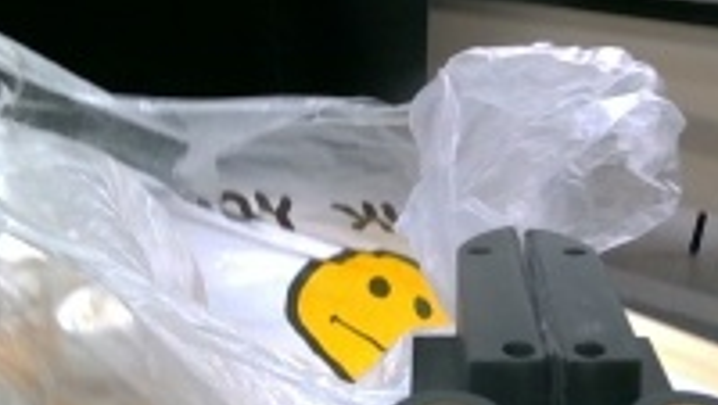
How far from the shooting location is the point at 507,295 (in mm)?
90

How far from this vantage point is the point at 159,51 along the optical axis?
1.742 m

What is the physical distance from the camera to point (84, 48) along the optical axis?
1.625m

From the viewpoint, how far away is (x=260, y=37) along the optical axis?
186.0 centimetres

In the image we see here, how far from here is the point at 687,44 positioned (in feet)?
4.745

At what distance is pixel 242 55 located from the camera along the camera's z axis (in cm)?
188.9

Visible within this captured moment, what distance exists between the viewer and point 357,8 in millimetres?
1593
